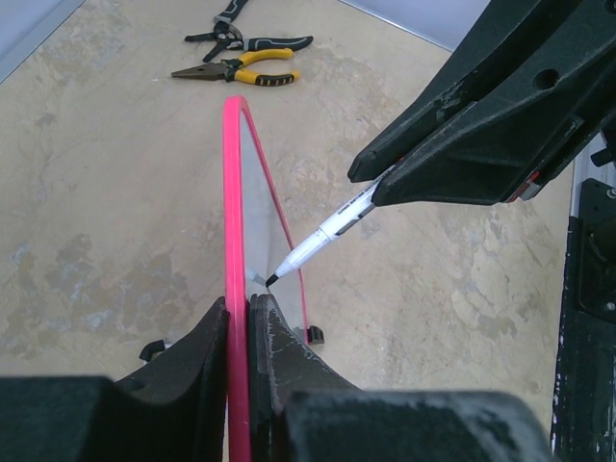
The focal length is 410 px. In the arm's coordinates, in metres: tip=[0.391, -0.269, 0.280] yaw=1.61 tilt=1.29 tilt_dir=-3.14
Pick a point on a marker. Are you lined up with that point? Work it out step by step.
Marker: pixel (355, 209)
Spot straight below the gripper: (247, 302)
Offset right in the image: about 0.047 m
Offset up in the image: about 0.047 m
Image right, in the arm's axes = (cos(yaw), sin(yaw)) = (cos(1.61), sin(1.61)) = (-0.039, 0.999)
Image up, in the arm's axes = (-sin(yaw), cos(yaw)) = (-0.999, -0.039)
Move = offset right * image right + offset up * image up = 0.047 * (-0.039, 0.999) + 0.047 * (-0.999, -0.039) = (-0.049, 0.045) m
Target = tip + move = (0.391, -0.269) + (-0.049, 0.045) = (0.342, -0.224) m
Length of the move = sqrt((-0.049)^2 + 0.045^2) = 0.067 m
Lined up (within 0.02 m)? 0.067 >= 0.02, so no
